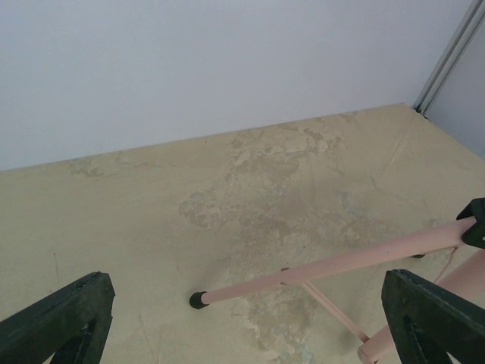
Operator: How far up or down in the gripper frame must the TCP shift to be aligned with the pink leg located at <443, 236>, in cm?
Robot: 2.9 cm down
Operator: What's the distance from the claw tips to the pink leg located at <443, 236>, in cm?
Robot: 13.5 cm
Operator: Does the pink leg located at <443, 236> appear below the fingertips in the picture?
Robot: no
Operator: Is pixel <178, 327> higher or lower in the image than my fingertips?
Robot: lower
